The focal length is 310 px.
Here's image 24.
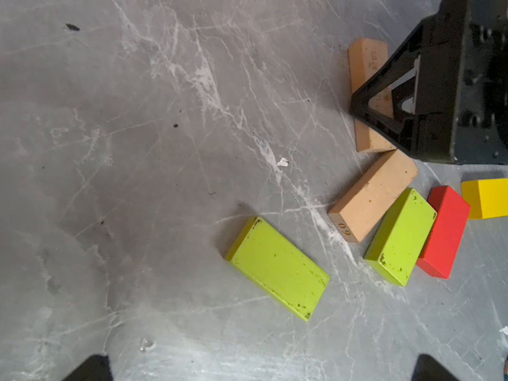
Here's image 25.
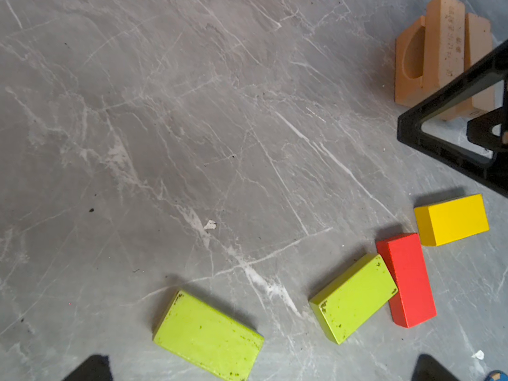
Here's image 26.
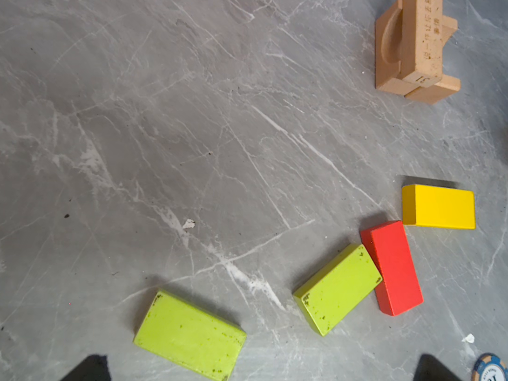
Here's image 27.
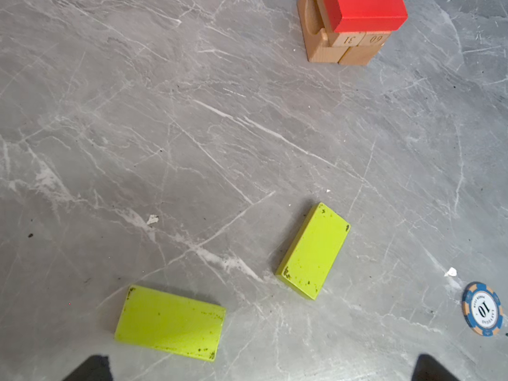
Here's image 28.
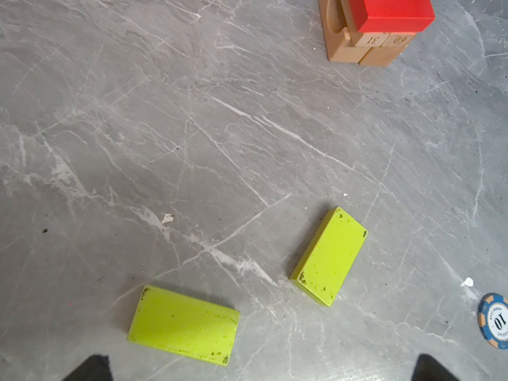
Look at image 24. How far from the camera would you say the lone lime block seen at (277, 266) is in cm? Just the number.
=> 18.3
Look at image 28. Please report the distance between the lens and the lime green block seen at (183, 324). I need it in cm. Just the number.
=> 18.6
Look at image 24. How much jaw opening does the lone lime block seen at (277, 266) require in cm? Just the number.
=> 3.0
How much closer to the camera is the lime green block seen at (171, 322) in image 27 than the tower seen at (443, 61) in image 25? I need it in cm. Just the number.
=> 4.2
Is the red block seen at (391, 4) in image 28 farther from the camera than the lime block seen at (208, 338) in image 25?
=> Yes
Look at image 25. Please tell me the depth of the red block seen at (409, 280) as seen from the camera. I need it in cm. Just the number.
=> 23.2
